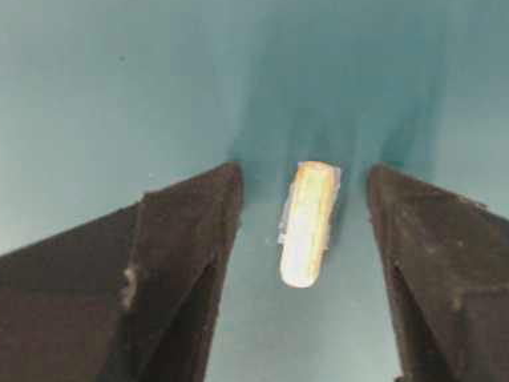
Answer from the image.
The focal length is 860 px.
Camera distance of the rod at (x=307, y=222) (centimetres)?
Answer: I'd say 16.2 centimetres.
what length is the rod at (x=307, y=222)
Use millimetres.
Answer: Probably 25 millimetres.
